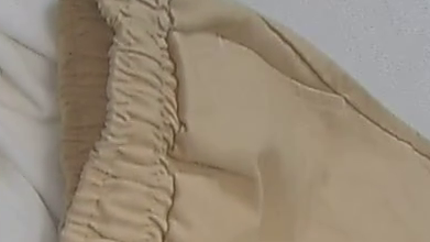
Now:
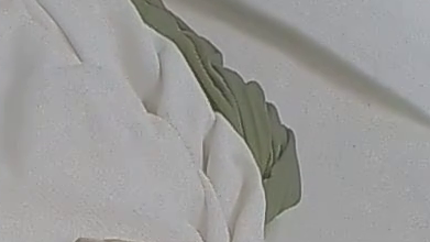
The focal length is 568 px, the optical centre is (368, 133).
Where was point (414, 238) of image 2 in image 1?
[363, 20]
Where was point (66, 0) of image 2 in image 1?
out of view
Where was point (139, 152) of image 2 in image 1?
out of view
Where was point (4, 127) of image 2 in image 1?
out of view
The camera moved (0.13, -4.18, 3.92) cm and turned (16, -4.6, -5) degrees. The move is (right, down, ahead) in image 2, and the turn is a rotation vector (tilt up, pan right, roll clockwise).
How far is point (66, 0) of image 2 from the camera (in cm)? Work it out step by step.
Match in image 1: out of view, so can't triangulate
Estimated depth ≈ 23.4 cm
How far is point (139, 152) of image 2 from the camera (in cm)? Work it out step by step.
Match in image 1: out of view, so can't triangulate
Estimated depth ≈ 19.7 cm
